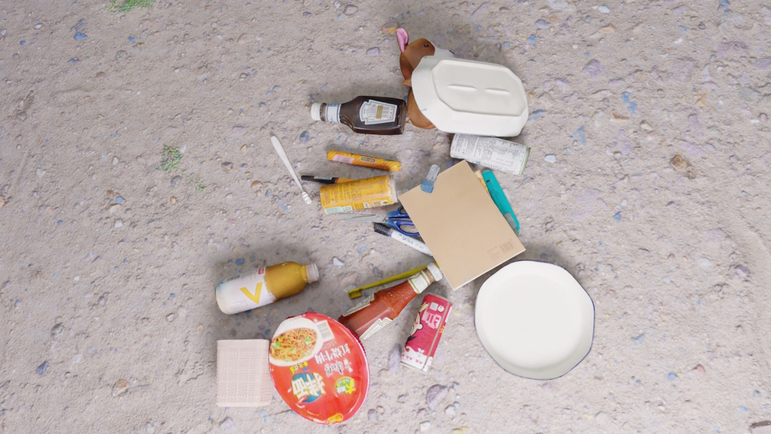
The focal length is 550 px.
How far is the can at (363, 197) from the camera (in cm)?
107.1
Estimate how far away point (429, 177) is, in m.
1.03
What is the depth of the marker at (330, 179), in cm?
111.2
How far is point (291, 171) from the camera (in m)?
1.12
